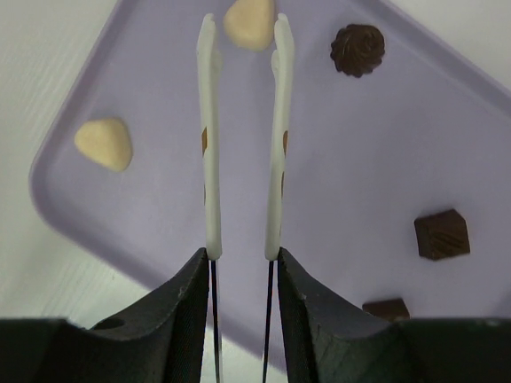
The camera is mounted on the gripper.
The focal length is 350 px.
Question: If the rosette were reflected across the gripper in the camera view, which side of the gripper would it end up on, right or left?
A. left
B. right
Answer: A. left

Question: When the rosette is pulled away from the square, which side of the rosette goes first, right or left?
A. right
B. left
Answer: B. left

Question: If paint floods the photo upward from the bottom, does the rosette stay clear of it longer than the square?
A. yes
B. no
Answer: A. yes

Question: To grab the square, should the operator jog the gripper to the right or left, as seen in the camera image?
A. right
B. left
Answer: A. right

